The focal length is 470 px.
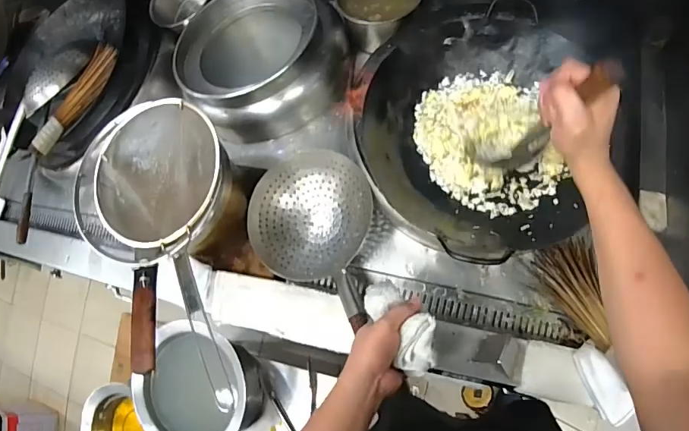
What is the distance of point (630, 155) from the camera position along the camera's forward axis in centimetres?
73.7

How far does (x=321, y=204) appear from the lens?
873 mm

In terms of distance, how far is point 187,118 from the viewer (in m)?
0.730

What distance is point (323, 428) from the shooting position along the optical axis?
462 mm

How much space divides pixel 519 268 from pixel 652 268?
0.421 meters

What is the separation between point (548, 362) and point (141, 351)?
61.8 centimetres

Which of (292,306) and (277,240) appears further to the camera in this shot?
(277,240)

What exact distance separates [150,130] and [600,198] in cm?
68.2

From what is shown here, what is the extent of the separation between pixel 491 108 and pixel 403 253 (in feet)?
1.015

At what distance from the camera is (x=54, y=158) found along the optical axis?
3.185 feet

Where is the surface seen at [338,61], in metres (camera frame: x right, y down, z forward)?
(-0.020, -0.317, 0.923)

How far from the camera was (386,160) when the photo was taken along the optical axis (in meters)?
0.779

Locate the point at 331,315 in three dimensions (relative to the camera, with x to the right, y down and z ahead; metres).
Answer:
(-0.022, 0.163, 0.757)

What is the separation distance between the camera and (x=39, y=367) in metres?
1.697

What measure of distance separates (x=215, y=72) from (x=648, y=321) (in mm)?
931

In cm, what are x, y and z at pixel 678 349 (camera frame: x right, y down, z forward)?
(28.8, 10.5, 31.7)

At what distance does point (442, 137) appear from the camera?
2.584 ft

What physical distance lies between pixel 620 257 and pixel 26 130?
1184mm

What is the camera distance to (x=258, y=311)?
77.7cm
